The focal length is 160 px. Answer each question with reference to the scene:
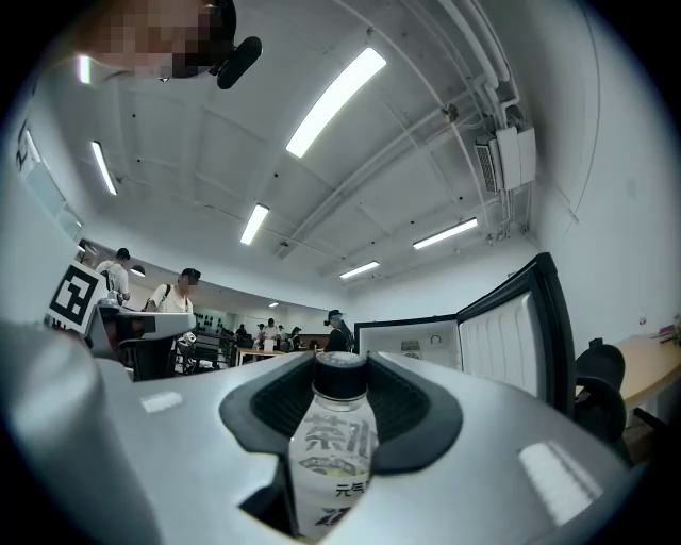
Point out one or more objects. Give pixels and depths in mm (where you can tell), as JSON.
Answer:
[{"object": "fridge", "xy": [410, 344], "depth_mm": 703}, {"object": "drink bottle", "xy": [334, 452]}]

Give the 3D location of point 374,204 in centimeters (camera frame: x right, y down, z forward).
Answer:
(63.0, -128.6, 295.5)

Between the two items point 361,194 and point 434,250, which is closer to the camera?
point 361,194

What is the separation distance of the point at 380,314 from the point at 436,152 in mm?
4207

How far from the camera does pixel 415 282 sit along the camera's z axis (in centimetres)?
420.4

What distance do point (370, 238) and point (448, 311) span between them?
103.09 inches

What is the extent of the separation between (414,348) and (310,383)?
29.79 inches

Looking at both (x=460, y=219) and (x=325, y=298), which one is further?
(x=325, y=298)

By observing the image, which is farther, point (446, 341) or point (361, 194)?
point (361, 194)

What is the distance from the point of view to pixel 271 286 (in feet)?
14.373

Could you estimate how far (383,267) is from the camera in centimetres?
476.8

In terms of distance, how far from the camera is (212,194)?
268.5cm

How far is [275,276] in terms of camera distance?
4.489 m

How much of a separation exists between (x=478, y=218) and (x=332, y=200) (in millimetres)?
3072

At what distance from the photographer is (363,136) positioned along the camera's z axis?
6.036 feet

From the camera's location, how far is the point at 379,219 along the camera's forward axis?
3.293m

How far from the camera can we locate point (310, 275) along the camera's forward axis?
17.007 feet

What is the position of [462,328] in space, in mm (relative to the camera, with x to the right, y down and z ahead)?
(373, 177, 413)
